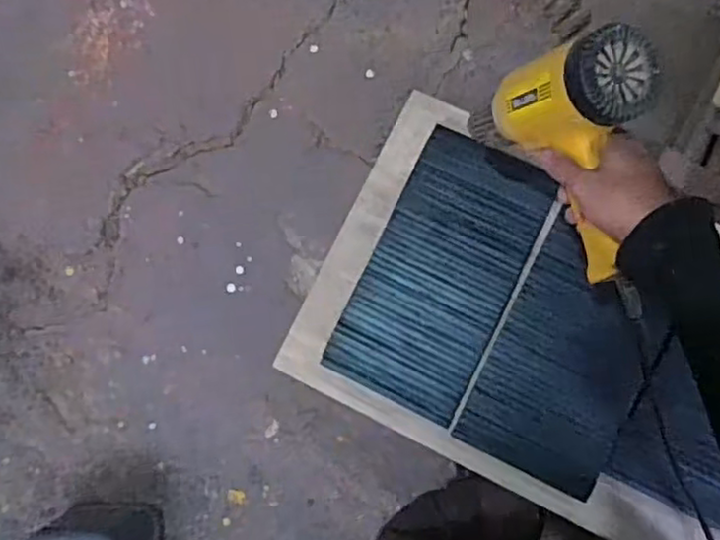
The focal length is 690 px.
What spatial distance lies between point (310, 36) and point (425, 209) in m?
0.788

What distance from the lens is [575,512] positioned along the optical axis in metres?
0.822

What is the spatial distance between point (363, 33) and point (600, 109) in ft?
3.566

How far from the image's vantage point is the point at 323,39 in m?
1.497

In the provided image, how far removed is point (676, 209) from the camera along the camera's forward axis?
1.408 ft

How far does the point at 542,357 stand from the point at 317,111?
33.20 inches

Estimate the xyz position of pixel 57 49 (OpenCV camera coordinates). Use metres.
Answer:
(-0.675, -0.497, 1.591)

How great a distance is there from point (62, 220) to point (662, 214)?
4.628 ft

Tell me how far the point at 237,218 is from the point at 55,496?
0.693m

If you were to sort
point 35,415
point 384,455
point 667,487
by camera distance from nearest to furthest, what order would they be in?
1. point 667,487
2. point 384,455
3. point 35,415

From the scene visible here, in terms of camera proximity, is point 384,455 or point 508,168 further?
point 384,455

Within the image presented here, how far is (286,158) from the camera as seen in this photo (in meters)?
1.479

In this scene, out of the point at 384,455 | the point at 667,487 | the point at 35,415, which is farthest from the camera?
the point at 35,415

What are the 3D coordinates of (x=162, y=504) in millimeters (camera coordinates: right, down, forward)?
(-395, 473, 1432)

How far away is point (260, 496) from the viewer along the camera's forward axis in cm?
141.9

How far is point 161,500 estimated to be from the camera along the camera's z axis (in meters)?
1.434

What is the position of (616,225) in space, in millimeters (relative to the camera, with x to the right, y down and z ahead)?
(181, -32, 468)

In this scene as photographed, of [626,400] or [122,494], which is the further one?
[122,494]

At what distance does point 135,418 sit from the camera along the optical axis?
4.863ft

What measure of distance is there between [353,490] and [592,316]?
2.461ft

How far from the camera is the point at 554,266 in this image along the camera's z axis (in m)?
0.842

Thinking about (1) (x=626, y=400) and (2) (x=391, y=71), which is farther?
(2) (x=391, y=71)

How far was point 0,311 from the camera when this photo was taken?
157.5cm
